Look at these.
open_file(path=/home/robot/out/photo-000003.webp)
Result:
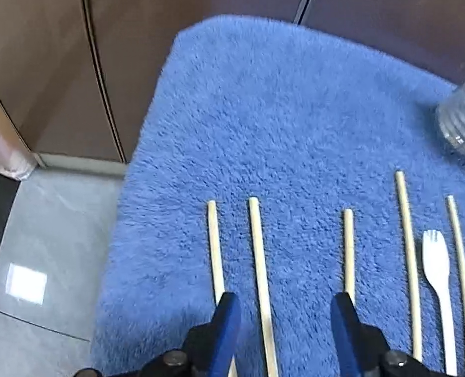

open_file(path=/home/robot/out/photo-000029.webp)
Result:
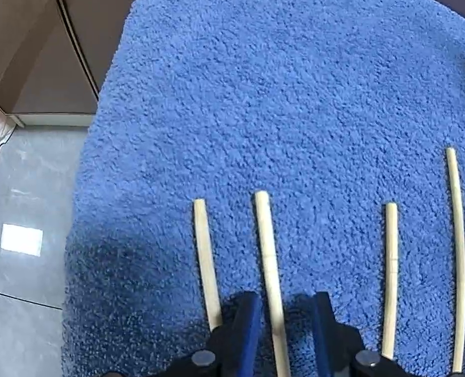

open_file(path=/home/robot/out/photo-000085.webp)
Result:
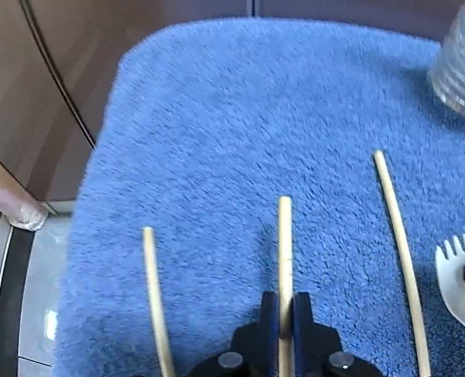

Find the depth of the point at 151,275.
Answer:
14.6 cm.
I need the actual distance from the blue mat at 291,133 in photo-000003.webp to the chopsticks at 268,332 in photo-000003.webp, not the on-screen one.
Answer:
14.2 cm.
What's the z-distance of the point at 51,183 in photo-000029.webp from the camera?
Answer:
57.8 cm.
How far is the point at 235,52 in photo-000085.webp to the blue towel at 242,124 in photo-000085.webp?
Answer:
8.5 cm.
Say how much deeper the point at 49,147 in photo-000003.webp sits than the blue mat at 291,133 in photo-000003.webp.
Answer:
36.3 cm.
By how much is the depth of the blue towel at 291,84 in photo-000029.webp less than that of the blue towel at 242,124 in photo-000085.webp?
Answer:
4.7 cm.
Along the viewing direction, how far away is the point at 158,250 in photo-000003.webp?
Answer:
17.5 cm.
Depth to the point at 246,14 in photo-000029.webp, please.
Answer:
16.0 cm.
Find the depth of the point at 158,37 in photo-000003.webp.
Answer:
34.0 cm.
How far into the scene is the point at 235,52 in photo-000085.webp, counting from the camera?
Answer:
23.9 cm.
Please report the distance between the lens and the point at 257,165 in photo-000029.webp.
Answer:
13.5 cm.
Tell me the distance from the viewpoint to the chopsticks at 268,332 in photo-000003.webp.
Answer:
15.7 cm.
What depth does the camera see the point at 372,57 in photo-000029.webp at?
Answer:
16.3 cm.
